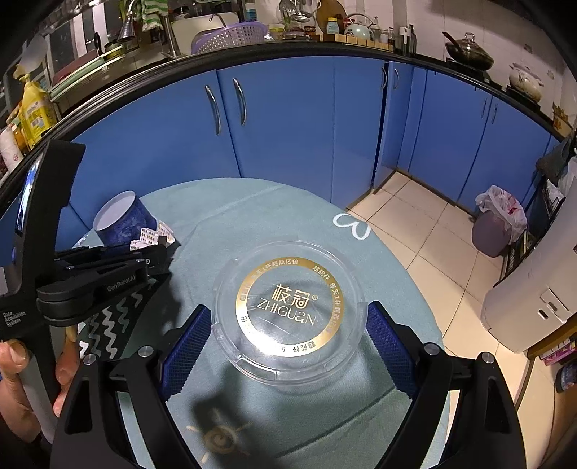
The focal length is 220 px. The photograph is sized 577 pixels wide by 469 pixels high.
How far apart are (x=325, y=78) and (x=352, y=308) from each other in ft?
2.135

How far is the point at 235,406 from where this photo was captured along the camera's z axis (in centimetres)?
12.1

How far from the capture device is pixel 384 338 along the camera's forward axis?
0.089 metres

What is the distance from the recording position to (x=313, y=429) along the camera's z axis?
107mm

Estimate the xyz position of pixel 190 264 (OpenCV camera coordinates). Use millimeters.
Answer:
(-98, 20, 207)

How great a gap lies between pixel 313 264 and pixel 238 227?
0.431ft

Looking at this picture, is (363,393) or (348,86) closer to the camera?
(363,393)

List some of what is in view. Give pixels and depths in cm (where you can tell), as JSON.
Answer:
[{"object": "leaflet", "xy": [153, 236], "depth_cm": 19.6}, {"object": "lined trash bin", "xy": [500, 220]}, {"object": "clear round plastic lid", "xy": [289, 307]}]

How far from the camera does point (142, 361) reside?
6.2 centimetres

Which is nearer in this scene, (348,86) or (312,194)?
(312,194)

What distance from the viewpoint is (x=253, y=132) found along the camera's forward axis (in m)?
0.477

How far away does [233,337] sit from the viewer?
0.105 meters

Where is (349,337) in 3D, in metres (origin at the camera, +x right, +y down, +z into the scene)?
(0.032, 0.048, 0.105)

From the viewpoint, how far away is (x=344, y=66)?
1.677ft

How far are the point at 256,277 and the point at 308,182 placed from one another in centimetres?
65.7

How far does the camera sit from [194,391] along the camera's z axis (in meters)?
0.128

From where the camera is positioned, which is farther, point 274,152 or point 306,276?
point 274,152

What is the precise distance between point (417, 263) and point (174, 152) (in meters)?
0.975
